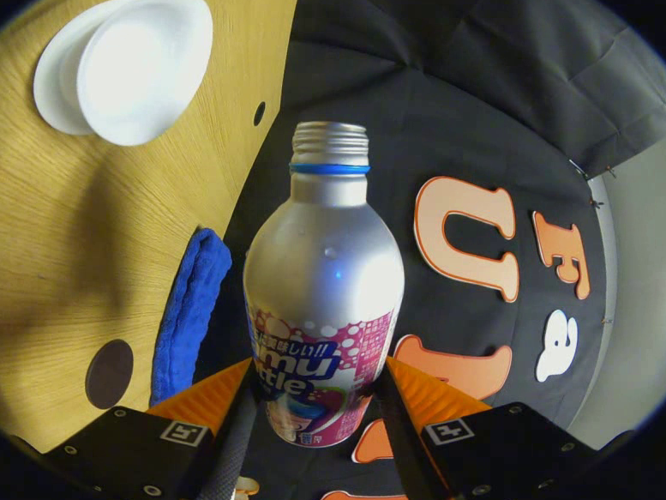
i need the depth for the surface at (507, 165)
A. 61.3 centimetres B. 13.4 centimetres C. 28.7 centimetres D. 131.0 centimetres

A

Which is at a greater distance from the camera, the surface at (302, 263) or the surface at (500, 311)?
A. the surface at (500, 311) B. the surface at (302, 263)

A

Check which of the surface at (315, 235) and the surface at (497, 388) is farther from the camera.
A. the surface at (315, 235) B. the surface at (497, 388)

B

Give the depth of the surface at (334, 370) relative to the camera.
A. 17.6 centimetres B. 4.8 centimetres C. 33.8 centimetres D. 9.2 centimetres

D

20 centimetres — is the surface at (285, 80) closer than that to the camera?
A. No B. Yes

A

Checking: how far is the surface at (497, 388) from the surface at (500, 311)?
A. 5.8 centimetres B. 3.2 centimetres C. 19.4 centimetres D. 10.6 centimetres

C

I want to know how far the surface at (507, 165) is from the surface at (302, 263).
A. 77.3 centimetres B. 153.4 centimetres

A

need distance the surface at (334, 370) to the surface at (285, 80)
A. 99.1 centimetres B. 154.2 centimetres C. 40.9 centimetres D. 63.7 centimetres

D

